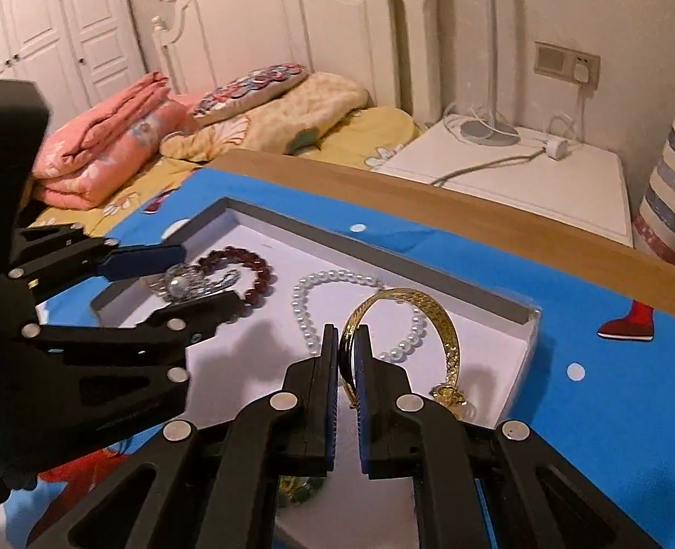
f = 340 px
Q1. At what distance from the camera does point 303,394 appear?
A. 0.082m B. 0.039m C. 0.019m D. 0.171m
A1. A

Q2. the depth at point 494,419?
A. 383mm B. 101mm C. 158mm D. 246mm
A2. C

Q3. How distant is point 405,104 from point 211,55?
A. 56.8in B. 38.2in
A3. B

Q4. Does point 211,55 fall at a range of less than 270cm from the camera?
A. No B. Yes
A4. B

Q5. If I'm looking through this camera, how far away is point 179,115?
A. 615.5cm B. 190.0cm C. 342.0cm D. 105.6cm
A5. D

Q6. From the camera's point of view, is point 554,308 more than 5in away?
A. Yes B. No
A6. A

